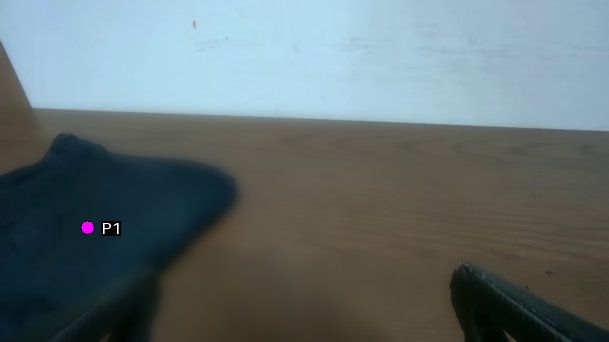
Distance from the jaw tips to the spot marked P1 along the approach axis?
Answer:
around 17.0 cm
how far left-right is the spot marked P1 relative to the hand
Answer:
left: 21.1 cm
